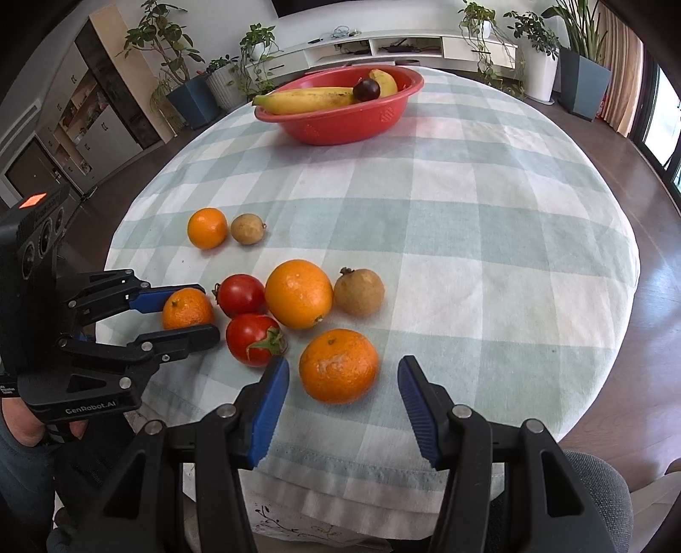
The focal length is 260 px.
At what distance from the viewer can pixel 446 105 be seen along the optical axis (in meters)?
0.259

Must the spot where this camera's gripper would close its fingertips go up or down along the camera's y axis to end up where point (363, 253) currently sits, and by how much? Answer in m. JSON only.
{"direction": "up", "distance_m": 0.065}

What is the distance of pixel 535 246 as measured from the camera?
0.472ft

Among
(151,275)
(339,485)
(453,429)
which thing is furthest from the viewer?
(151,275)

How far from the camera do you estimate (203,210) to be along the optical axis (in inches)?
7.71

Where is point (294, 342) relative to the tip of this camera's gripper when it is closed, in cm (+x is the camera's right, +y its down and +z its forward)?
(-2.9, -0.8, 2.3)

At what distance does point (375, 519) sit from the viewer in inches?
3.36

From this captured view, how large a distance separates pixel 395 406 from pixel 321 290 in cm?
7.2

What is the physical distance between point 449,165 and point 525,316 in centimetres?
14.6

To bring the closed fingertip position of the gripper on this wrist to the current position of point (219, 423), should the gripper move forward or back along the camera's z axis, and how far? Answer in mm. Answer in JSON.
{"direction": "back", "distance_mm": 62}

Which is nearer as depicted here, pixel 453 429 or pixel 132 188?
pixel 453 429

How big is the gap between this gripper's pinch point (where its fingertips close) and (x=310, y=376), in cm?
2.3

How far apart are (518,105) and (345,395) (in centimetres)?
44.6

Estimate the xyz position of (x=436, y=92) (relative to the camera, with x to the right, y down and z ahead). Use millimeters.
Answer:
(142, -305, 285)

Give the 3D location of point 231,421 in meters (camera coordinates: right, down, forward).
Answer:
(-0.034, 0.039, 0.069)

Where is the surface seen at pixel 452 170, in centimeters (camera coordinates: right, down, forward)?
(9.6, -10.9, 19.3)

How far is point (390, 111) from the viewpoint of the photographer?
204 millimetres

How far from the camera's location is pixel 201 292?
15.9 cm

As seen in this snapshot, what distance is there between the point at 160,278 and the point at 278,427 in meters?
0.191

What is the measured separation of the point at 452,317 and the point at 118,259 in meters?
0.400

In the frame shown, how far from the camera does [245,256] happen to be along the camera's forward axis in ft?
0.646

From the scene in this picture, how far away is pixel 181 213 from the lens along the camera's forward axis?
10.21 inches

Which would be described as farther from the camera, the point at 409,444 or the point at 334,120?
the point at 334,120

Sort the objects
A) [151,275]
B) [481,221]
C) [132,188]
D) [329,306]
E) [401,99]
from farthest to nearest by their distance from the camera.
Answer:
1. [132,188]
2. [151,275]
3. [401,99]
4. [481,221]
5. [329,306]

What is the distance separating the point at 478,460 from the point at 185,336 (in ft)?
0.513

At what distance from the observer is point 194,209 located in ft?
0.840

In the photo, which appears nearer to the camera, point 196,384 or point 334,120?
point 196,384
